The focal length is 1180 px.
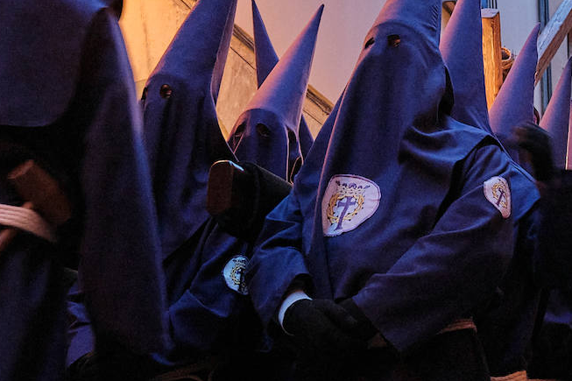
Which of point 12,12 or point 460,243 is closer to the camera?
point 12,12

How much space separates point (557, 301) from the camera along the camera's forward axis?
416 centimetres

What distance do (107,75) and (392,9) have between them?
1337 millimetres

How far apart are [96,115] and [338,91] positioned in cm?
632

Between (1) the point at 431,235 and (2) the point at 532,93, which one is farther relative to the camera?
(2) the point at 532,93

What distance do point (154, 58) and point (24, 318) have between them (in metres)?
4.35

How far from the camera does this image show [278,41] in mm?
7672

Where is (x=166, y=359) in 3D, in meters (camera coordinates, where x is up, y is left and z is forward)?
(-0.44, 0.31, 3.14)

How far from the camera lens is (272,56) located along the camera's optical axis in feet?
15.8

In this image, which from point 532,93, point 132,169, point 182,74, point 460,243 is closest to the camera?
point 132,169

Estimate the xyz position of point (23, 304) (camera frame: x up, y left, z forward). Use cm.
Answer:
(-22, 50, 235)

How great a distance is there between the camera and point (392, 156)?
3.30 meters

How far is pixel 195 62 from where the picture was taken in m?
3.75

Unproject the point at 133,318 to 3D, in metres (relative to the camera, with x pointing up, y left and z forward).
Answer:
(-0.26, 0.31, 2.45)

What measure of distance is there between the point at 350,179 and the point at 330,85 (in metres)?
5.23

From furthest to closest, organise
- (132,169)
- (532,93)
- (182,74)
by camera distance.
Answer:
(532,93), (182,74), (132,169)

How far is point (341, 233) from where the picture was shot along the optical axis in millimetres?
3212

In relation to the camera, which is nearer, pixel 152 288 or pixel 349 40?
pixel 152 288

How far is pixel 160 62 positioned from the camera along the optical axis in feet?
12.4

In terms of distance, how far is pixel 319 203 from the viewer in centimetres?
331

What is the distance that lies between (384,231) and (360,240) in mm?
68

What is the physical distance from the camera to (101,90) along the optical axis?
245 cm

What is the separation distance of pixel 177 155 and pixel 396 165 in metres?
0.69
